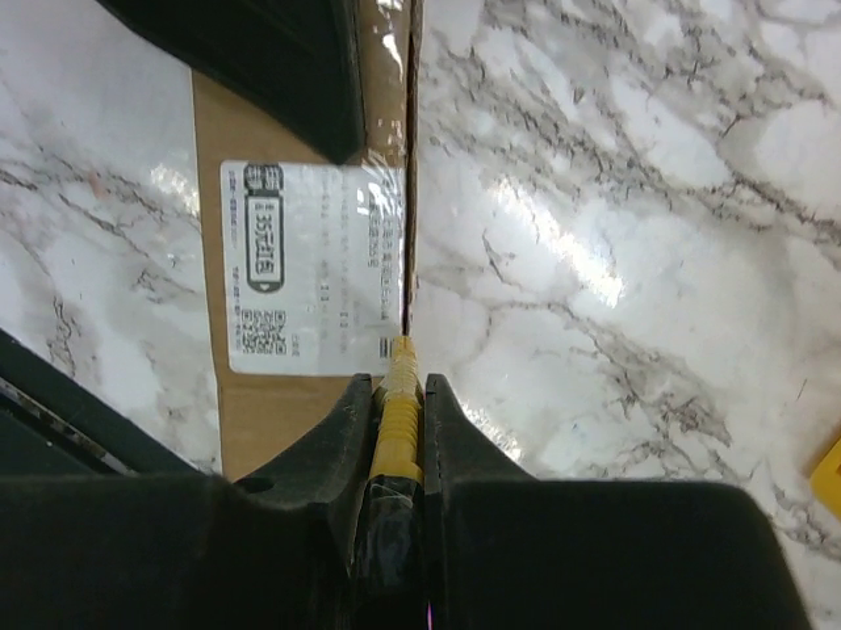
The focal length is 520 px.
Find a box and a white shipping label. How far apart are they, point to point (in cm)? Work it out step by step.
Box: pixel (267, 410), depth ≈ 19.3 cm
White shipping label: pixel (310, 232), depth ≈ 17.9 cm
Gap across the image ≈ 6.7 cm
Depth gap = 19.3 - 17.9 = 1.4 cm
Distance = √(gap across the image² + depth gap²) = √(6.7² + 1.4²) = 6.8 cm
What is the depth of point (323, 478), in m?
0.08
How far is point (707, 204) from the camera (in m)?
0.26
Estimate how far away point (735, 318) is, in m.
0.27
